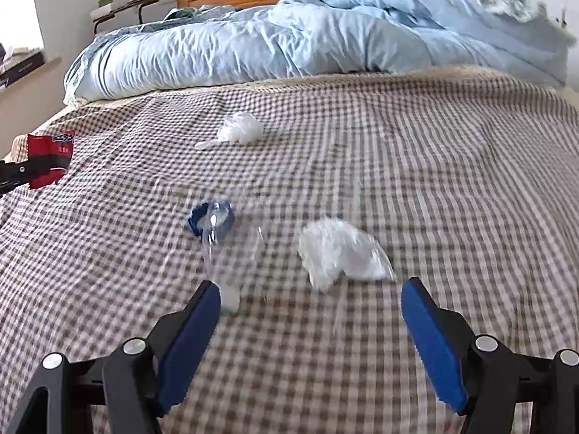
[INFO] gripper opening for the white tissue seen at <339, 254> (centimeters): 7.4
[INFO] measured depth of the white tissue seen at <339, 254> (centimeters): 27.1
